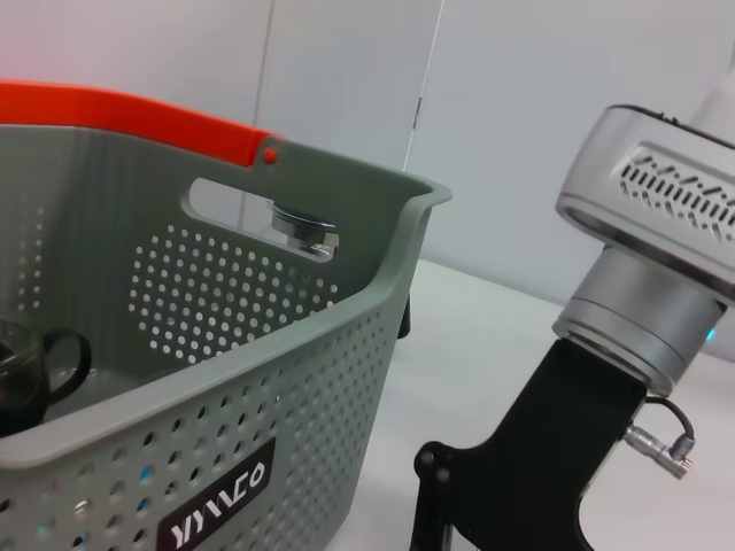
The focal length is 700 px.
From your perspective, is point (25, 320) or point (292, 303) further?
point (292, 303)

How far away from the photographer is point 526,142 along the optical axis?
87.0 centimetres

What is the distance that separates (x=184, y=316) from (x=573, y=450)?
27.0 cm

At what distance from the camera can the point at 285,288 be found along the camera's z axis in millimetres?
418

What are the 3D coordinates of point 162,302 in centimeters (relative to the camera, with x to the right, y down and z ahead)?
(-12.8, 1.5, 45.6)

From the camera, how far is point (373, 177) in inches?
14.80

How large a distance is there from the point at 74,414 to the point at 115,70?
35.6cm

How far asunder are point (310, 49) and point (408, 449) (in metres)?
0.38

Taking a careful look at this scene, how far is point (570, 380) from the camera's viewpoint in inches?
10.99

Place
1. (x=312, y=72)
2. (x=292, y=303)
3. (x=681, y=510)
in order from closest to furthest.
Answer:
(x=292, y=303), (x=681, y=510), (x=312, y=72)

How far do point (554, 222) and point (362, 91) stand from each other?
294mm

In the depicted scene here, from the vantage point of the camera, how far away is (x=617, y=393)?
27.2 cm

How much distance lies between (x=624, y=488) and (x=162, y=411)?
1.323 ft

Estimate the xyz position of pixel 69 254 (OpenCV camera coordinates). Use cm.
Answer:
(-18.4, -1.6, 44.7)

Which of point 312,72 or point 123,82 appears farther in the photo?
point 312,72

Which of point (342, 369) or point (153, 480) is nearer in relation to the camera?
point (153, 480)

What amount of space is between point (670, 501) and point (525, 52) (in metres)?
0.56

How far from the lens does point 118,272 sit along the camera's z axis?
457 millimetres

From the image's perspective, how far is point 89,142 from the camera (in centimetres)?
43.1

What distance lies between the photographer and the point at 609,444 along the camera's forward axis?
0.27 m

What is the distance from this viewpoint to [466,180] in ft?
2.99

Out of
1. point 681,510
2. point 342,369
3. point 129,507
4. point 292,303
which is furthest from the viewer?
point 681,510

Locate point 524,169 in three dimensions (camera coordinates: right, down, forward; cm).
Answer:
(20.6, -13.9, 87.8)
